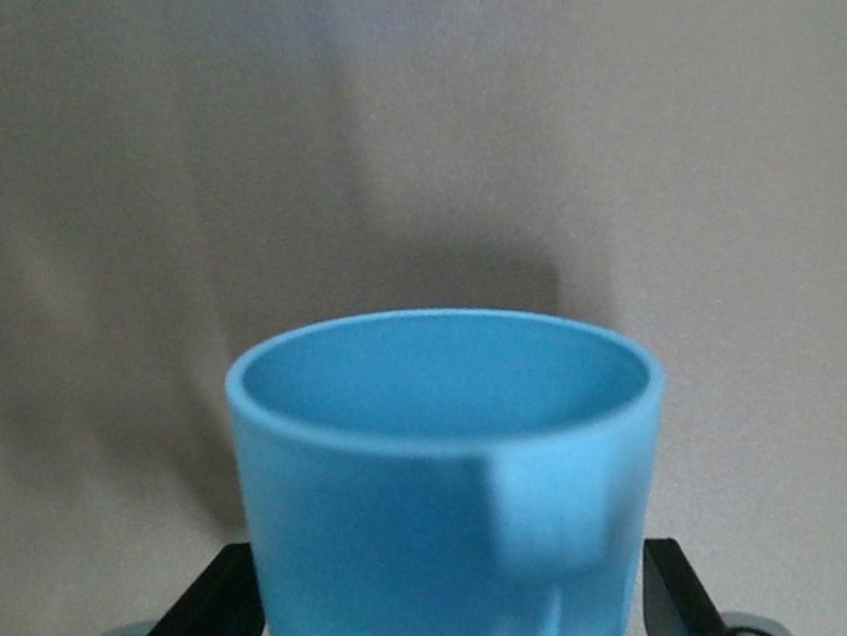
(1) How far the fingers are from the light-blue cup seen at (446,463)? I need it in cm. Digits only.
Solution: 7.3
